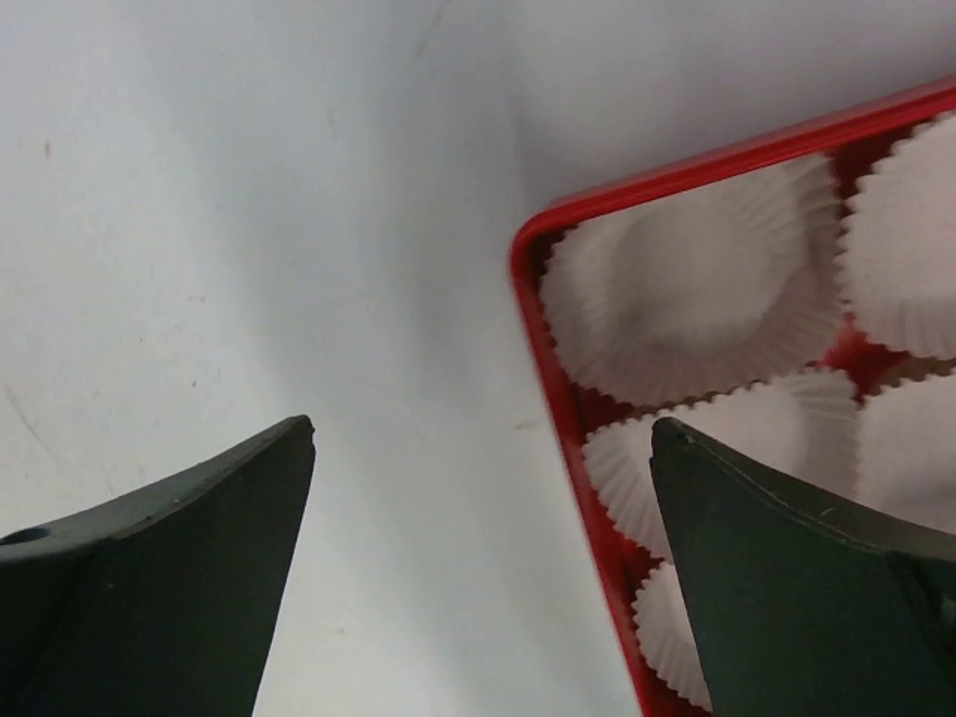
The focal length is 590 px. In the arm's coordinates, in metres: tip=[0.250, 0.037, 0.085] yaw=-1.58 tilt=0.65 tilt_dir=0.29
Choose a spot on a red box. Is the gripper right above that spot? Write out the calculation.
Red box: pixel (858, 135)
Going straight down, the gripper lands at: (523, 359)
Gap right in the image ~ 0.091 m
Gap up in the image ~ 0.072 m
Image right, in the arm's axes = (cos(yaw), sin(yaw)) = (cos(-1.58), sin(-1.58)) = (-0.009, -1.000)
Image up, in the arm's axes = (-sin(yaw), cos(yaw)) = (1.000, -0.009)
Move = gap right * image right + gap up * image up = 0.091 * (-0.009, -1.000) + 0.072 * (1.000, -0.009) = (0.071, -0.092) m
Target = tip + move = (0.250, 0.037) + (0.071, -0.092) = (0.321, -0.055) m
Length of the move = sqrt(0.071**2 + (-0.092)**2) = 0.116 m
Lined up (within 0.02 m)? 0.116 >= 0.02, so no
